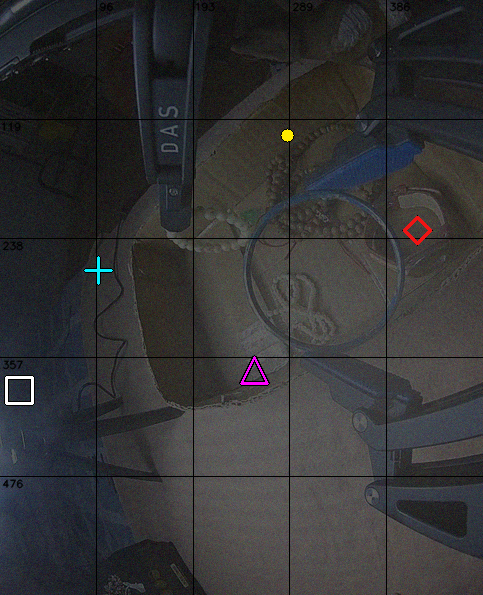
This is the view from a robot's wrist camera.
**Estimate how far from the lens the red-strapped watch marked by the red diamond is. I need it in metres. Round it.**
0.15 metres

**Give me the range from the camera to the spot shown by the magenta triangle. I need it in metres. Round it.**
0.22 metres

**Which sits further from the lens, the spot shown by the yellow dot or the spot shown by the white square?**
the spot shown by the white square

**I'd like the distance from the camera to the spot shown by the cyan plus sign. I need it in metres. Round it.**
0.44 metres

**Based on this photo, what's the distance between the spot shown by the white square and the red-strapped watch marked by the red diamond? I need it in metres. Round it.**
1.35 metres

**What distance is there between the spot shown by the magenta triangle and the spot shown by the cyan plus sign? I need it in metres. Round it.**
0.37 metres

